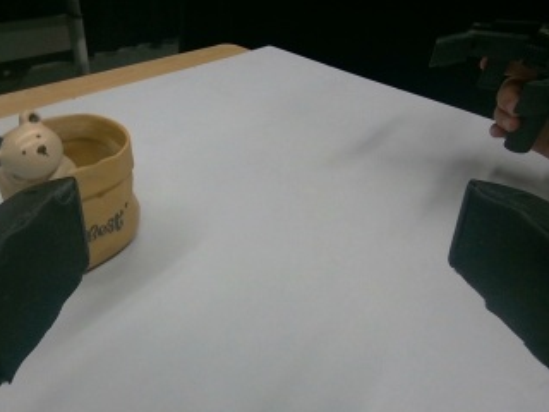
1. The spot at pixel (50, 340) is how far from the camera?
~19.4 cm.
2. Answer this for the image: the spot at pixel (239, 340) closer to the camera than the spot at pixel (211, 246)? Write 1 for yes and 0 for no.
1
3. Tell me the distance between the camera and the spot at pixel (52, 43).
~157.0 cm.
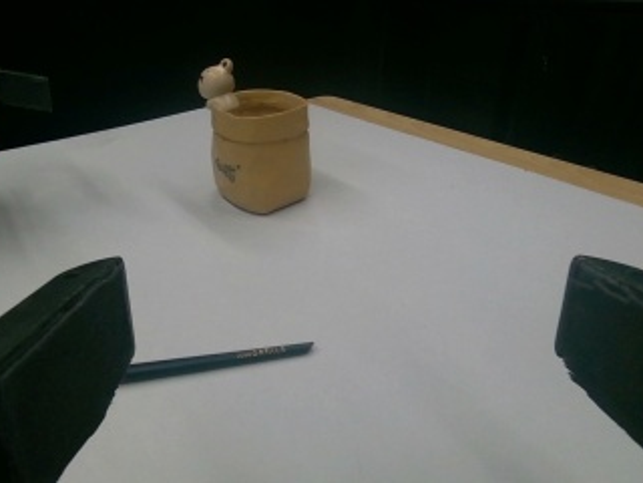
4. The spot at pixel (129, 403) is how far from the camera?
~19.2 cm.
5. Answer this for the image: the spot at pixel (224, 37) closer to the camera than the spot at pixel (121, 306)? Write 1 for yes and 0 for no.
0
6. Tell me the distance between the camera and the spot at pixel (473, 288).
~26.3 cm.
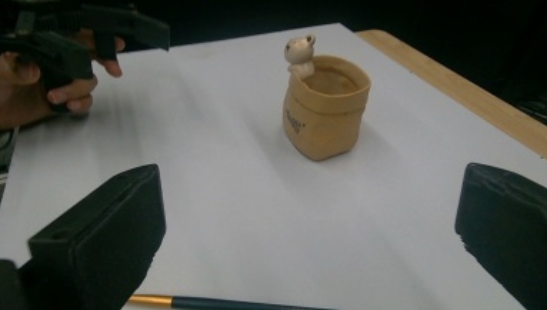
7. The spot at pixel (397, 212) is how far from the camera?
~26.7 cm.
8. Answer this for the image: the spot at pixel (139, 216) closer to the camera than the spot at pixel (266, 147)? Write 1 for yes and 0 for no.
1
9. Tell me the distance between the camera and the spot at pixel (503, 56).
~121.4 cm.
